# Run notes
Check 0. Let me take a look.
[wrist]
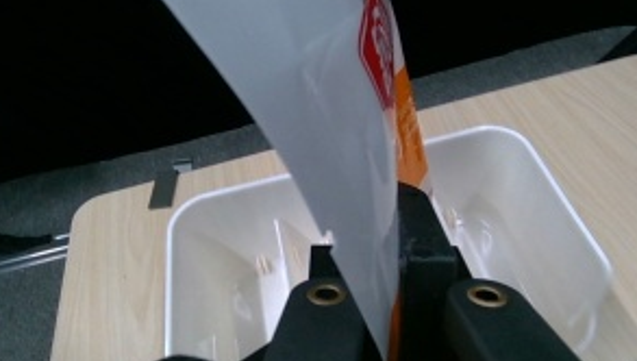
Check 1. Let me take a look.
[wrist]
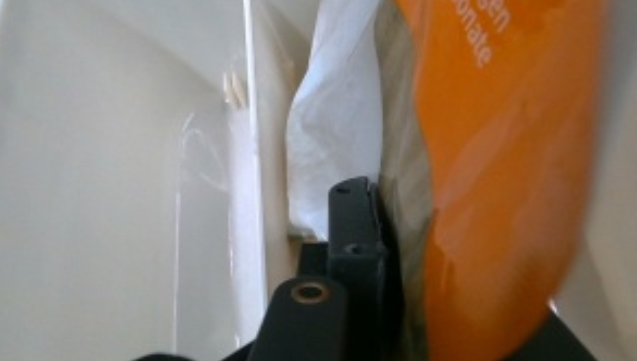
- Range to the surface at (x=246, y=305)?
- About 176mm.
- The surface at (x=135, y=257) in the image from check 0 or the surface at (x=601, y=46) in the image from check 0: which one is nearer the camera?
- The surface at (x=135, y=257) in the image from check 0, I think.
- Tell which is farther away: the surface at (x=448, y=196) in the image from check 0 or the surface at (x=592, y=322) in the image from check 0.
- Probably the surface at (x=448, y=196) in the image from check 0.
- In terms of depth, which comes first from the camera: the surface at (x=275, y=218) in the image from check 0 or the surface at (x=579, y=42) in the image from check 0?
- Should be the surface at (x=275, y=218) in the image from check 0.
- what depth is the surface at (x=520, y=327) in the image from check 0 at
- Maybe 63mm.
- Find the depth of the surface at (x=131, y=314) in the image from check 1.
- About 156mm from the camera.
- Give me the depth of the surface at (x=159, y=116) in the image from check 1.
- Roughly 196mm from the viewpoint.
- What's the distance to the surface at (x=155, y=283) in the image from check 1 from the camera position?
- It's roughly 175mm from the lens.
